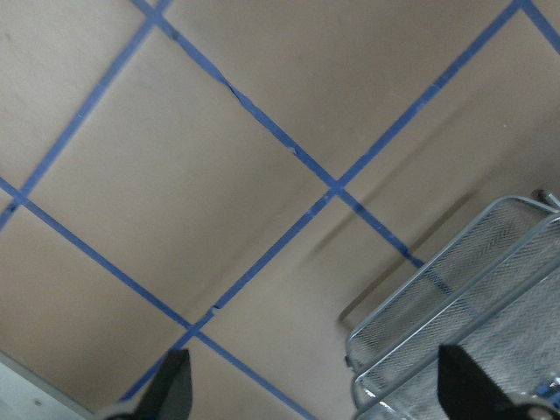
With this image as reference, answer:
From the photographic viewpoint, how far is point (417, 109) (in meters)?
0.399

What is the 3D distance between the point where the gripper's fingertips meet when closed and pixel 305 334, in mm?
333

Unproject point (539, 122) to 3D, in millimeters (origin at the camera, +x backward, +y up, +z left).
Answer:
(-401, 86, -255)

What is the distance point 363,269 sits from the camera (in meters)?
0.453

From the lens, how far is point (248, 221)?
17.27 inches

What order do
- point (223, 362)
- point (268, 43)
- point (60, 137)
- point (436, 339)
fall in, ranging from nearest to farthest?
point (268, 43) → point (60, 137) → point (436, 339) → point (223, 362)

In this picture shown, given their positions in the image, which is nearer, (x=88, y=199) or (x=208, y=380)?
(x=88, y=199)

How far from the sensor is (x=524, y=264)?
429mm

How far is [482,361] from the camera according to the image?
40.1 centimetres

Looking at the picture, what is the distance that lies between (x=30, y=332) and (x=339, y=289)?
37.4 centimetres

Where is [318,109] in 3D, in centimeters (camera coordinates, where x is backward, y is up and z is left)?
(-40.1, 9.9, -3.7)

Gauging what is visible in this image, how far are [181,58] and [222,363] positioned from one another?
1.146ft

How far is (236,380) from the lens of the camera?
1.646ft

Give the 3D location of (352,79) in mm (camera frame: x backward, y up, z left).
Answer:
(-392, 126, -68)

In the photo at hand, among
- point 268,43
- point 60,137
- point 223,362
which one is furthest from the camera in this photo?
point 223,362

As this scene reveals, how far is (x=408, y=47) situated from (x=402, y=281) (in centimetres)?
24.5

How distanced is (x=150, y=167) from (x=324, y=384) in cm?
32.9

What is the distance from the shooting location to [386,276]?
0.455m

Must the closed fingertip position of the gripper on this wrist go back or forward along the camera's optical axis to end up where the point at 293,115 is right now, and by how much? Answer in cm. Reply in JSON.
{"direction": "forward", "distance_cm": 24.3}

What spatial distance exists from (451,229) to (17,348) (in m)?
0.530

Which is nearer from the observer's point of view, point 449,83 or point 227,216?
point 449,83

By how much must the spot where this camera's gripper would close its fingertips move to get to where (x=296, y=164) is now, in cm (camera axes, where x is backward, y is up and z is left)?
(-25.8, 10.5, -0.3)

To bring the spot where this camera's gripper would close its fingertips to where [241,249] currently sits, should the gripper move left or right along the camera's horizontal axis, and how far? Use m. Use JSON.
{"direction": "left", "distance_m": 0.057}

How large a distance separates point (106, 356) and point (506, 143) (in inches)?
20.10

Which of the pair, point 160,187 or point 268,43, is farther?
point 160,187

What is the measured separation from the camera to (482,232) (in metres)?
0.430

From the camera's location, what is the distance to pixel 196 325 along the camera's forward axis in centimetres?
47.9
